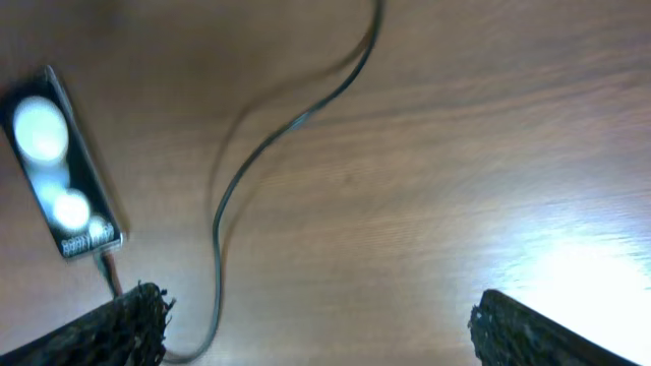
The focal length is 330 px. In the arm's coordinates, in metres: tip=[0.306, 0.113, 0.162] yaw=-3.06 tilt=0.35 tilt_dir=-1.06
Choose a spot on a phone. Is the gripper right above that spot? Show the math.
Phone: pixel (37, 115)
Going straight down, the gripper lands at: (356, 202)
Gap right in the picture ≈ -0.285 m
Gap up in the picture ≈ 0.070 m
Picture right, in the arm's axes = (cos(yaw), sin(yaw)) = (cos(-3.06), sin(-3.06)) = (-0.997, -0.082)
Picture up, in the arm's axes = (-sin(yaw), cos(yaw)) = (0.082, -0.997)
Move = gap right × picture right + gap up × picture up = -0.285 × (-0.997, -0.082) + 0.070 × (0.082, -0.997) = (0.290, -0.046) m
Goal = tip + move = (0.306, 0.113) + (0.290, -0.046) = (0.596, 0.067) m
Length of the move = √(0.290² + (-0.046)²) = 0.294 m
Lined up (within 0.02 m)? 0.294 ≥ 0.02, so no
